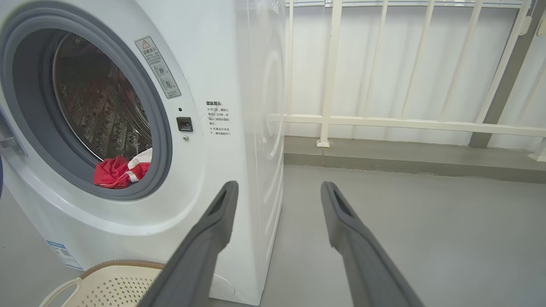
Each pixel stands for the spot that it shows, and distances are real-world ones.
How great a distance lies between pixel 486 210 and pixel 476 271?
34.8 centimetres

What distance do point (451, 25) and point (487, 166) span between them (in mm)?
676

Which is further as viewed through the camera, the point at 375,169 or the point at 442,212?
the point at 375,169

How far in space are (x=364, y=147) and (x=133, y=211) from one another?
1094 mm

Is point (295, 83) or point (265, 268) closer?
point (265, 268)

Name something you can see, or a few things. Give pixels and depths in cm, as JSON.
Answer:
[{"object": "white metal railing", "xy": [328, 85], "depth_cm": 101.0}, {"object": "raised grey kerb", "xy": [405, 160], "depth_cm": 102.6}]

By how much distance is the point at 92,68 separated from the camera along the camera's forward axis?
512 mm

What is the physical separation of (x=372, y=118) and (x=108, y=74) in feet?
3.564

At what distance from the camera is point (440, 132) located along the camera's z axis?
1167 mm

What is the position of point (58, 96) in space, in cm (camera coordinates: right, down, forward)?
(-44.9, -11.6, 42.0)

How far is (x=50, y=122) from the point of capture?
0.413m

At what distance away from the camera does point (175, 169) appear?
1.176ft

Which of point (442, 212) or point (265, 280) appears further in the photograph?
point (442, 212)

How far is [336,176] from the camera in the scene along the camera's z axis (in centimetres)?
101.6

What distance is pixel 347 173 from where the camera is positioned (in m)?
1.039

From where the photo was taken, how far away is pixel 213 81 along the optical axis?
0.258 meters

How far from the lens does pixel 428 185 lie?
931 millimetres

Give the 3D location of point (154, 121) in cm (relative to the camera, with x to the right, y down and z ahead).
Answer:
(-18.0, -4.6, 31.7)
